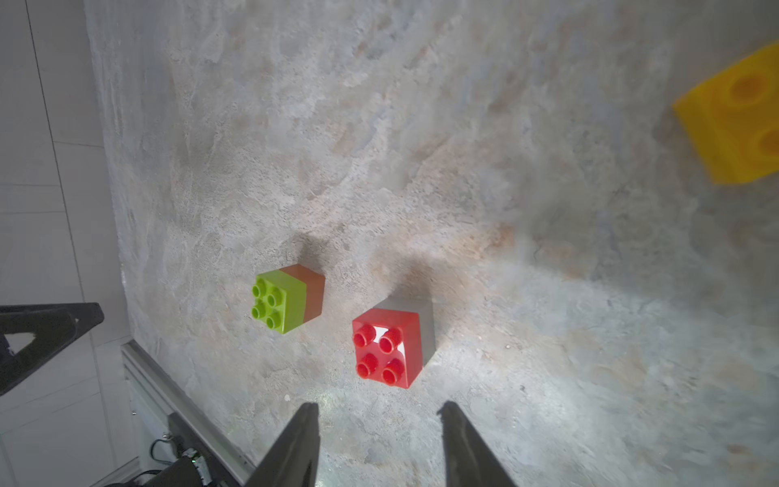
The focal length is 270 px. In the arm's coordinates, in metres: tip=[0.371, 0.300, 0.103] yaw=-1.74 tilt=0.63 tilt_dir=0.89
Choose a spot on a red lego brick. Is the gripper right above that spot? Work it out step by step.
Red lego brick: at (385, 330)
Spot straight below the gripper: (453, 328)
Offset right in the picture ≈ -0.025 m
Offset up in the picture ≈ 0.007 m
Picture right, in the arm's axes = (cos(yaw), sin(yaw)) = (cos(-1.74), sin(-1.74)) = (-0.168, -0.986)
Picture up, in the arm's axes = (-sin(yaw), cos(yaw)) = (0.986, -0.168)
Move = offset right * picture right + offset up * picture up = -0.025 * (-0.168, -0.986) + 0.007 * (0.986, -0.168) = (0.011, 0.023) m
Goal = tip + move = (0.371, 0.300) + (0.011, 0.023) = (0.382, 0.323) m
Distance to move = sqrt(0.011^2 + 0.023^2) = 0.025 m
Lined up (within 0.02 m)? 0.025 >= 0.02, so no
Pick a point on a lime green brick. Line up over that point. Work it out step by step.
Lime green brick: at (280, 291)
Spot straight below the gripper: (453, 328)
Offset right in the picture ≈ -0.108 m
Offset up in the picture ≈ 0.014 m
Picture right, in the arm's axes = (cos(yaw), sin(yaw)) = (cos(-1.74), sin(-1.74)) = (-0.168, -0.986)
Picture up, in the arm's axes = (-sin(yaw), cos(yaw)) = (0.986, -0.168)
Move = offset right * picture right + offset up * picture up = -0.108 * (-0.168, -0.986) + 0.014 * (0.986, -0.168) = (0.032, 0.104) m
Goal = tip + move = (0.371, 0.300) + (0.032, 0.104) = (0.403, 0.404) m
Distance to move = sqrt(0.032^2 + 0.104^2) = 0.109 m
Already lined up (within 0.02 m)? 0.109 >= 0.02, so no
